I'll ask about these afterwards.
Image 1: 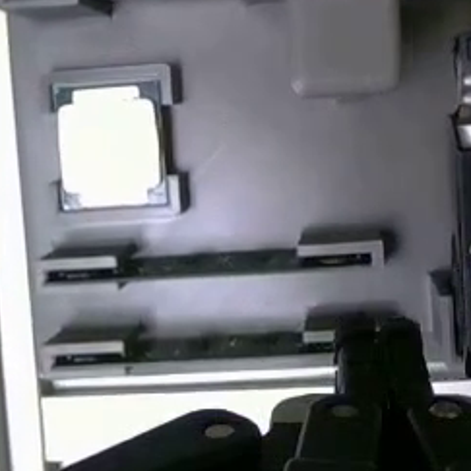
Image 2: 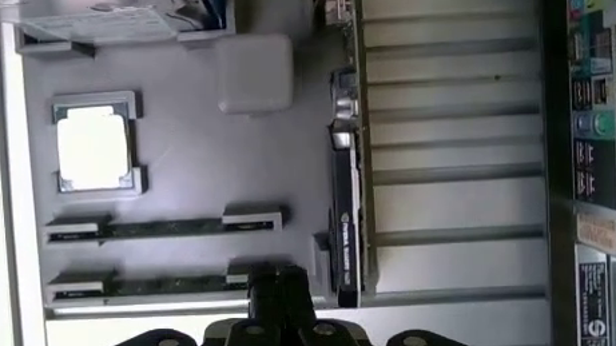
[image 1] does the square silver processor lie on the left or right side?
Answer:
Left
